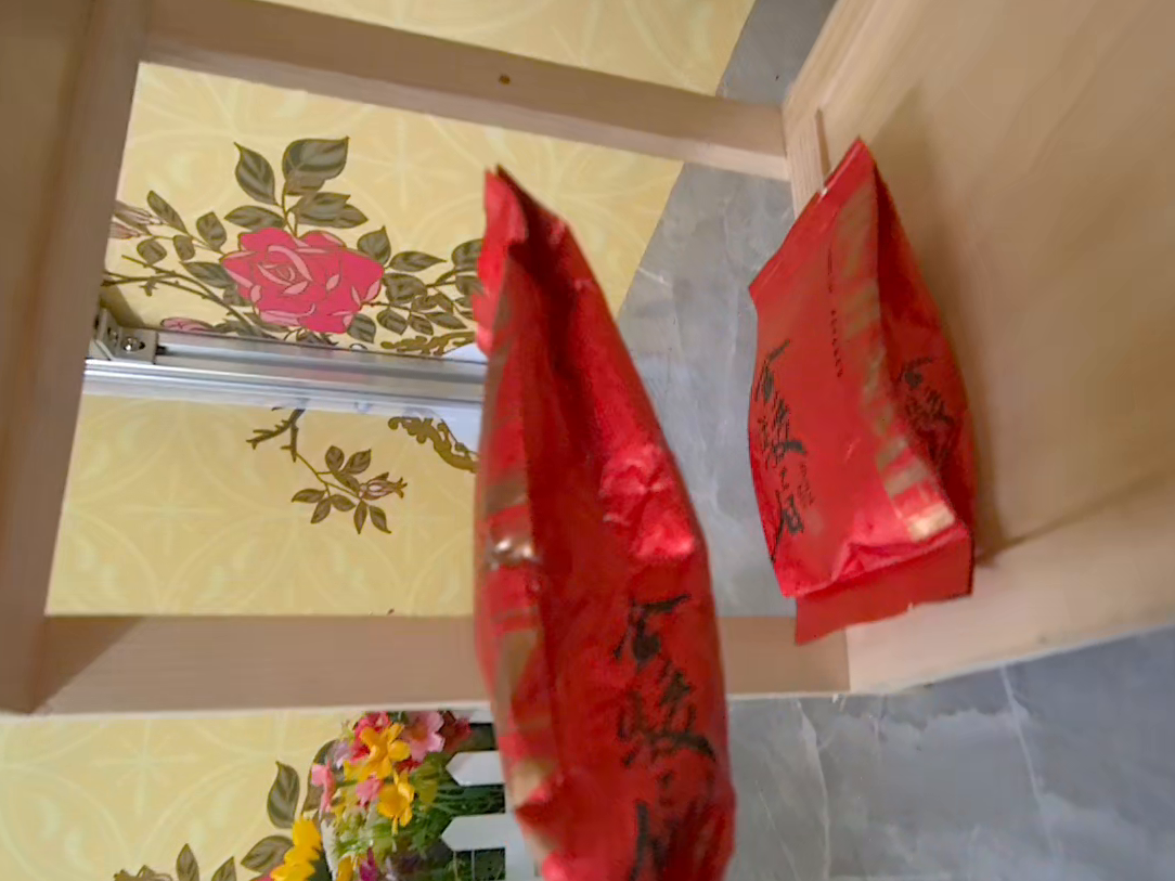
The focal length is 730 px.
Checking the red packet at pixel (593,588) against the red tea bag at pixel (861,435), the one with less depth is the red packet.
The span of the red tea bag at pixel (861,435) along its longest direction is 103mm.
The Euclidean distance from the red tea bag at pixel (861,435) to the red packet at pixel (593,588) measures 94mm.
